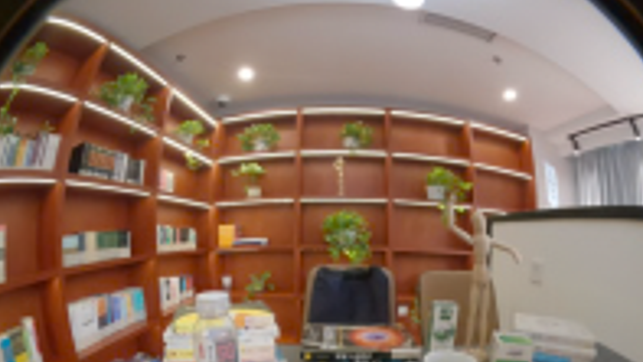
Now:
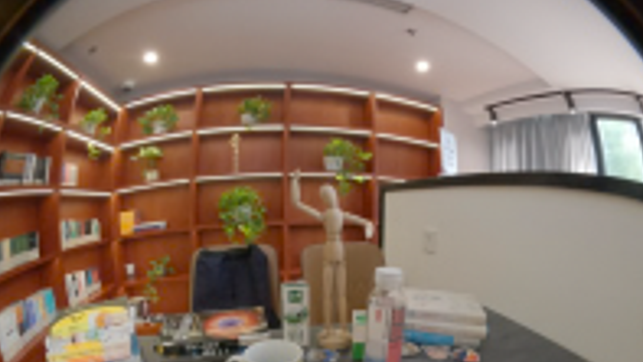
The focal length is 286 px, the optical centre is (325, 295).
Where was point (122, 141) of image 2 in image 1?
[221, 156]
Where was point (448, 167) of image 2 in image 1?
[552, 200]
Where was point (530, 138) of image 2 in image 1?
[608, 167]
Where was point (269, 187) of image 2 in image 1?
[373, 213]
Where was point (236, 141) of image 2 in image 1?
[340, 165]
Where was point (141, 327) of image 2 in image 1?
hidden
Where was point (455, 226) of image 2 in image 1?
[562, 258]
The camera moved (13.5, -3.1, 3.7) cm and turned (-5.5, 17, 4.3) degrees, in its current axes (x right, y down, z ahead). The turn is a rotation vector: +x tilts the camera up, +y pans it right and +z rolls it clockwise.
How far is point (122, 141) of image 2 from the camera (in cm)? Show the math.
Match in image 1: (221, 156)
Lens distortion: too large to triangulate
Depth by eye ≈ 187.0 cm
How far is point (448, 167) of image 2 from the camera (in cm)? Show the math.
Match in image 1: (552, 200)
Lens distortion: too large to triangulate
Depth by eye ≈ 100.3 cm
